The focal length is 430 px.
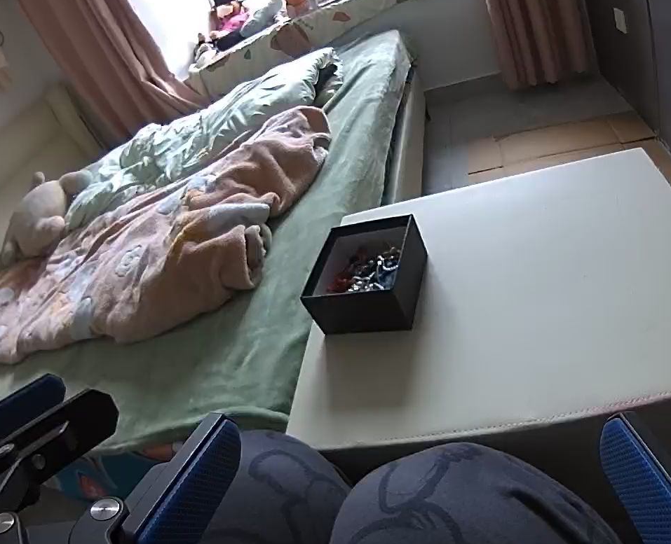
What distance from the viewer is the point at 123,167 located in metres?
1.554

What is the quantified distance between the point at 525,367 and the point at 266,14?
2.519 meters

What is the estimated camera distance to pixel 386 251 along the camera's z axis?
459 mm

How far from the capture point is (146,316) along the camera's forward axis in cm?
61.7

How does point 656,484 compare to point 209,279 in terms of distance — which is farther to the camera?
point 209,279

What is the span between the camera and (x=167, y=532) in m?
0.074

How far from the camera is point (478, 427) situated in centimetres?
30.6

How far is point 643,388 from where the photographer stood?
25.5cm

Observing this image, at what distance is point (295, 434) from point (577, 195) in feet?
1.335

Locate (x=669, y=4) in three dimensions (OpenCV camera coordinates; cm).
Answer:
(78.7, -71.0, 68.6)

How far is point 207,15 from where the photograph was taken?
93.29 inches

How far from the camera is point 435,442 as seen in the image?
319 millimetres

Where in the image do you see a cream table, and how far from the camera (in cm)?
[552,302], 36.0 cm

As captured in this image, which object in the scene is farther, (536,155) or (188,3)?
(188,3)

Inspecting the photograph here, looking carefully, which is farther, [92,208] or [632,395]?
[92,208]

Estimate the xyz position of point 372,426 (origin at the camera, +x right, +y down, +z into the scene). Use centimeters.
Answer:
(2.9, 13.2, 35.5)

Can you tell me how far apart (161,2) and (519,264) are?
8.269 feet

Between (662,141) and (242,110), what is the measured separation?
1.288 m

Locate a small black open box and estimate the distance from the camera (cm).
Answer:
(371, 307), 41.2 cm
